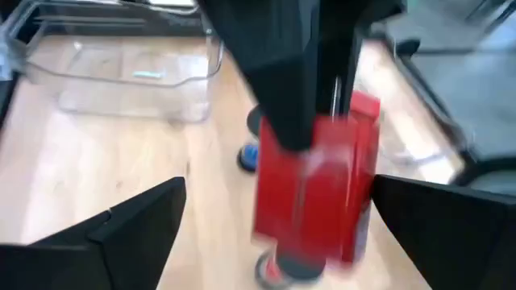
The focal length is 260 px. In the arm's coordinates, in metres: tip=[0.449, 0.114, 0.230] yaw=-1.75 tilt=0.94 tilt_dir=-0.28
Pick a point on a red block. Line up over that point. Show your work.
Red block: at (314, 182)
Where the gripper would land: (282, 188)
Gap right in the image ≈ 0.010 m
Gap up in the image ≈ -0.002 m
Image right, in the arm's axes = (cos(yaw), sin(yaw)) = (cos(-1.75), sin(-1.75)) = (-0.178, -0.984)
Image up, in the arm's axes = (-sin(yaw), cos(yaw)) = (0.984, -0.178)
Move = gap right × image right + gap up × image up = 0.010 × (-0.178, -0.984) + (-0.002) × (0.984, -0.178) = (-0.004, -0.009) m
Goal = tip + move = (0.449, 0.114) + (-0.004, -0.009) = (0.445, 0.105) m
Distance to move = √((-0.004)² + (-0.009)²) = 0.010 m
Lined up before moving (within 0.02 m)? 0.010 < 0.02, so yes
